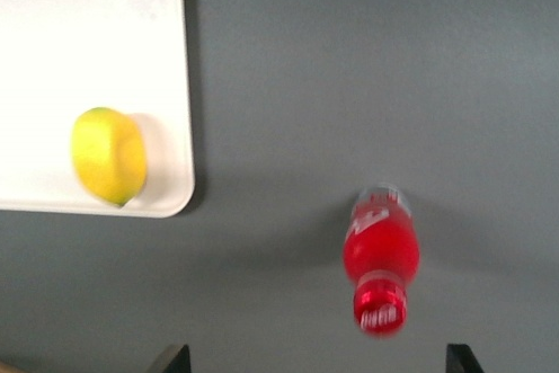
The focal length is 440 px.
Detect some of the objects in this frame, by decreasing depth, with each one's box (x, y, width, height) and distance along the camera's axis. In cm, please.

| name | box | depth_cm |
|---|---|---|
| yellow lemon | [71, 107, 77, 99] | 33.3 |
| red bottle | [343, 184, 76, 152] | 25.4 |

